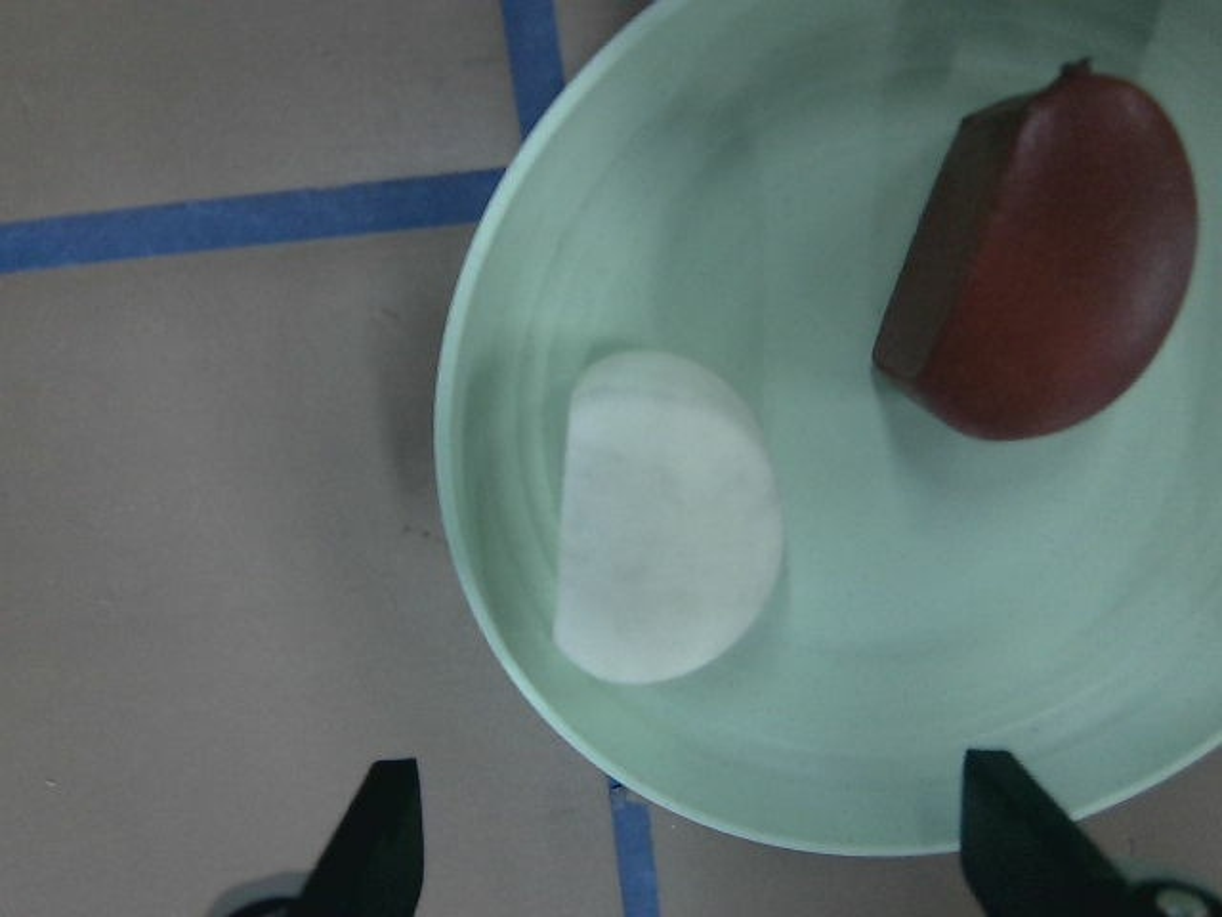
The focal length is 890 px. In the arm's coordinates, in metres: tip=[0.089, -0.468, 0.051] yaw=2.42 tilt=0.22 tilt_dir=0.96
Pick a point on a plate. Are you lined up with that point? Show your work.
Plate: at (711, 205)
Going straight down, the gripper lands at: (663, 626)
Error right in the picture: about 0.010 m
Error up in the picture: about 0.098 m
Picture right, in the arm's axes = (cos(yaw), sin(yaw)) = (cos(2.42), sin(2.42)) = (-0.751, 0.661)
Picture up, in the arm's axes = (-sin(yaw), cos(yaw)) = (-0.661, -0.751)
Move = error right * picture right + error up * picture up = 0.010 * (-0.751, 0.661) + 0.098 * (-0.661, -0.751) = (-0.072, -0.067) m
Goal = tip + move = (0.089, -0.468) + (-0.072, -0.067) = (0.017, -0.535) m
Length of the move = sqrt((-0.072)^2 + (-0.067)^2) = 0.098 m
Lined up (within 0.02 m)? 0.098 >= 0.02, so no
